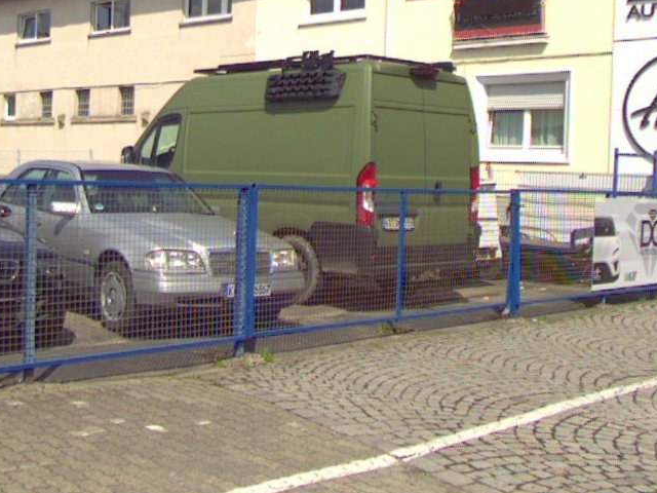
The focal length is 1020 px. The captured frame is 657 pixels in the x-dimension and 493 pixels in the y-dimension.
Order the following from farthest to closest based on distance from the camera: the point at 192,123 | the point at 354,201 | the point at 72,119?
the point at 72,119, the point at 192,123, the point at 354,201

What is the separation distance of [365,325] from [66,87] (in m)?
24.5

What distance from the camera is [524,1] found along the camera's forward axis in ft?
70.6

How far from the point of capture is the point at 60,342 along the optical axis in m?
7.85

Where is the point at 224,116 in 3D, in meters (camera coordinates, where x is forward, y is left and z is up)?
(11.69, 1.21, 1.44)

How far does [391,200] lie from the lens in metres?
10.6

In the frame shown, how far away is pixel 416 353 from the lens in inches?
328

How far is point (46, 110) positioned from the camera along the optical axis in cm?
3268

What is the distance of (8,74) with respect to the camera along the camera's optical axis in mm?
33877

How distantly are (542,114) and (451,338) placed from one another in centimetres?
1390

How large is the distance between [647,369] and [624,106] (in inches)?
519

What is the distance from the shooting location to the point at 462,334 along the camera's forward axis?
30.9ft

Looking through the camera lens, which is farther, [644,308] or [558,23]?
[558,23]

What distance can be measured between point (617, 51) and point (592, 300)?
956 centimetres

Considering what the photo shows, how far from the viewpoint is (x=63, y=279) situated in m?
7.67

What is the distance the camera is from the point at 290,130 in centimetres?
1101

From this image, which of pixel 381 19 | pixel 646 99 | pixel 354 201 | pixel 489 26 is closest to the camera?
pixel 354 201

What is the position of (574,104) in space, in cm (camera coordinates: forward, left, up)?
(2127, -472, 274)

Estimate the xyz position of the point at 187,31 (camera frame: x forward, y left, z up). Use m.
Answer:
(28.19, 3.96, 5.82)

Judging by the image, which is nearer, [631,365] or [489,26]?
[631,365]

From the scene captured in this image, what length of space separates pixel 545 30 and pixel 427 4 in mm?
2925

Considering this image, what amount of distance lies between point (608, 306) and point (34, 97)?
985 inches

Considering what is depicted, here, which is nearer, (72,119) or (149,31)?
(149,31)
